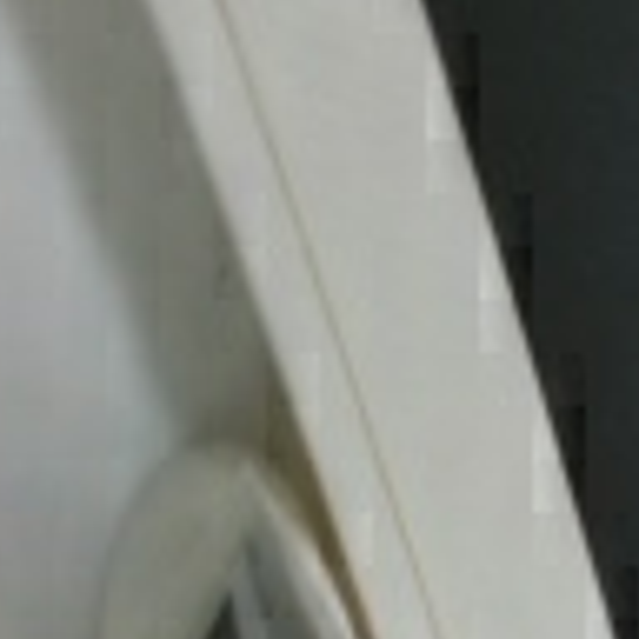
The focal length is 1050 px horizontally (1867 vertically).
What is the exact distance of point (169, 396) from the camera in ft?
0.492

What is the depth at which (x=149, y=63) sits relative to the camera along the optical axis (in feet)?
0.475

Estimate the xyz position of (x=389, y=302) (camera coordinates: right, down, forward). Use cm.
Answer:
(0.9, -0.1, 12.9)

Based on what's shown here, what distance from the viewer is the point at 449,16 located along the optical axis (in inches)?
6.25

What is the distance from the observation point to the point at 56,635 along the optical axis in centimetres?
15.0

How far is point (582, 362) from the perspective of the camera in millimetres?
169

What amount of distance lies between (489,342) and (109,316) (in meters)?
0.053

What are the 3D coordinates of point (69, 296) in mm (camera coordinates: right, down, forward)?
(-34, -2, 145)

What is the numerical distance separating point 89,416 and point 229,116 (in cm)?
3.9

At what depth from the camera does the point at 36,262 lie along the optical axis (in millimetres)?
144

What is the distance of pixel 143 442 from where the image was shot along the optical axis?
0.150 m

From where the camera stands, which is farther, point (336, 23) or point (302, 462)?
point (302, 462)

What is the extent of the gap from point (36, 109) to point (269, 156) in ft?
0.122

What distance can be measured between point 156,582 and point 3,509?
0.027 m

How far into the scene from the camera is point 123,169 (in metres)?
0.145

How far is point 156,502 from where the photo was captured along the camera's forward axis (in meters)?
0.146

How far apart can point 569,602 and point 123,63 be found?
0.073 metres

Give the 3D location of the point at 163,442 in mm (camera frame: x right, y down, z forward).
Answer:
(-22, 10, 150)

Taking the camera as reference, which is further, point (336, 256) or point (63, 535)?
point (63, 535)

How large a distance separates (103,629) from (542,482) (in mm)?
63

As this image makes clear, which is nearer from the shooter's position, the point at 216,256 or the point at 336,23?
the point at 336,23
